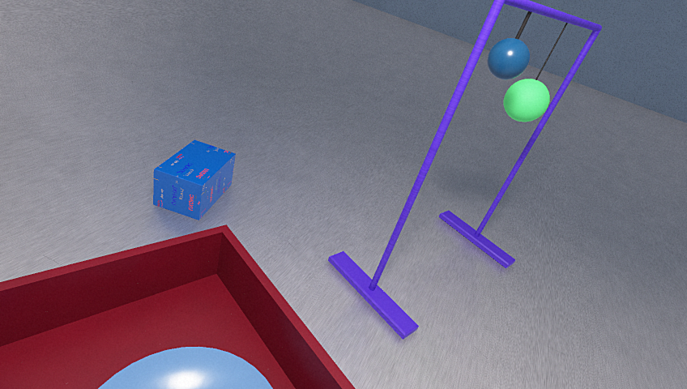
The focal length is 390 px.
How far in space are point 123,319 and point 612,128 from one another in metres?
2.30

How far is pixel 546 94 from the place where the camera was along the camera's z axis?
19.96 inches

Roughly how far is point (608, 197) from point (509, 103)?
861 mm

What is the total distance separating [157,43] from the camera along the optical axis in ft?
3.93

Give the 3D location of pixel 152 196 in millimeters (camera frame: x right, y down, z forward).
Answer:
(-298, 3, 611)

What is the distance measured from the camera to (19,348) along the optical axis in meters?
0.38

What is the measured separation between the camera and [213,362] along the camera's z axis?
40.2 centimetres

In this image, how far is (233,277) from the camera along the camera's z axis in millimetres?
478

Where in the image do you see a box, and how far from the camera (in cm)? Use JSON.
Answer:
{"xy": [193, 179], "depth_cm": 56.6}

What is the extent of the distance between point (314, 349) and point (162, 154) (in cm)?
50.4

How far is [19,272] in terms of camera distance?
0.44m

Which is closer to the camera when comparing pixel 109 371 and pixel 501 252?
pixel 109 371

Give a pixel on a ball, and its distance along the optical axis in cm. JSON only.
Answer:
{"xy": [526, 100], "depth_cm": 50.5}

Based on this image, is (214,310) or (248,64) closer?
(214,310)

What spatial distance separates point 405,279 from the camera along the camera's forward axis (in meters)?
0.61

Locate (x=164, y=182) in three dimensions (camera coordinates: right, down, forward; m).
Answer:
(-0.262, -0.017, 0.571)

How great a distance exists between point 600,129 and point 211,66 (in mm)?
1806

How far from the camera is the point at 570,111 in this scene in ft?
6.79

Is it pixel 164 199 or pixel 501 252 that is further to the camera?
pixel 501 252
